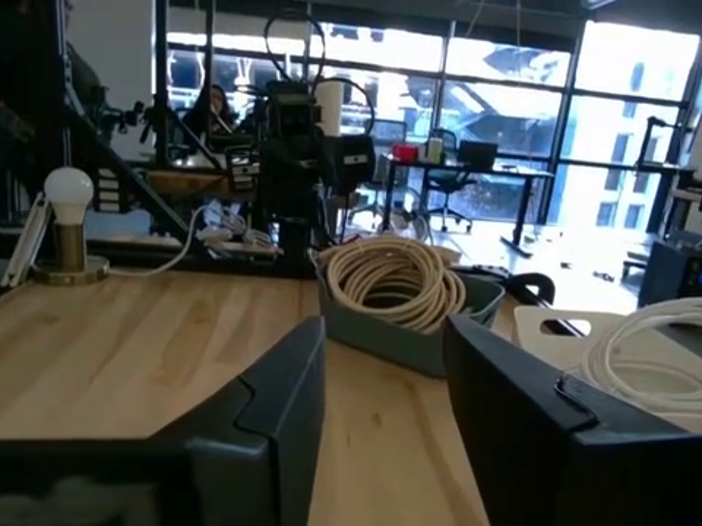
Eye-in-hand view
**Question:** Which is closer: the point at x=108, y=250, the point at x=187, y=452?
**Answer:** the point at x=187, y=452

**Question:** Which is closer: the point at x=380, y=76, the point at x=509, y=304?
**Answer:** the point at x=509, y=304

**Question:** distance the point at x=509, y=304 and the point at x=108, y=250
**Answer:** 24.7in

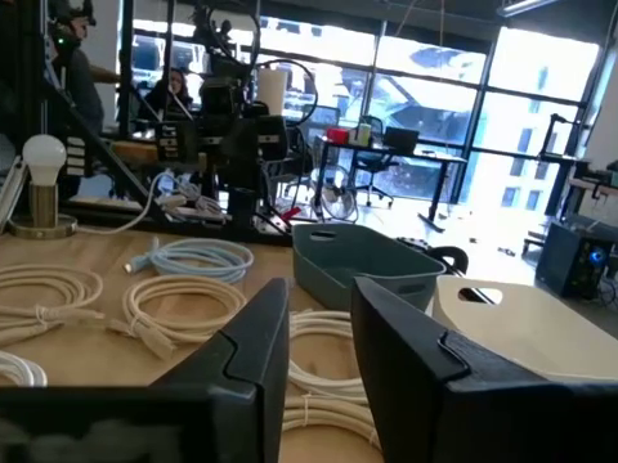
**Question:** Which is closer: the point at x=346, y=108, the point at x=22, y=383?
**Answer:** the point at x=22, y=383

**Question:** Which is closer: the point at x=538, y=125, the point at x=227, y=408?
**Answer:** the point at x=227, y=408

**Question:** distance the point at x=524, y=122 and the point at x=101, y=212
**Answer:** 182.6in

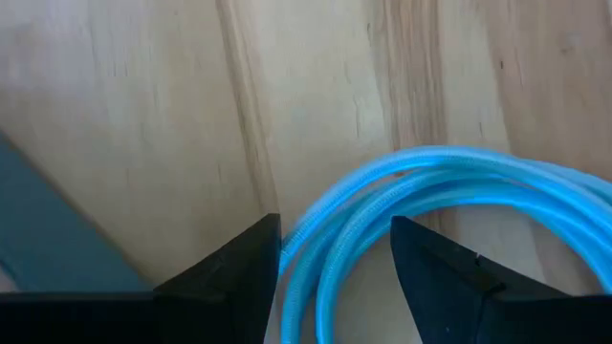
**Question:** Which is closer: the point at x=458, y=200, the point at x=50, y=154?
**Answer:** the point at x=458, y=200

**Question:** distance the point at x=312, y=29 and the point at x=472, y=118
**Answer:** 3.0in

